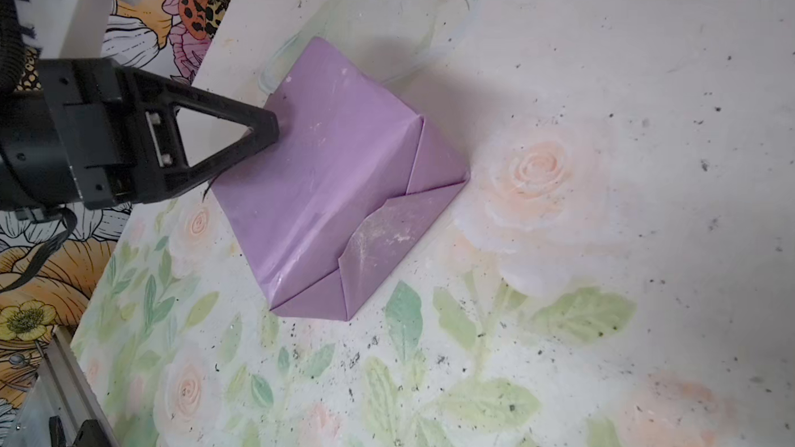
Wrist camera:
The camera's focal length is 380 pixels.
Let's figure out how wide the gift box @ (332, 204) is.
About 128 millimetres, judging by the image.

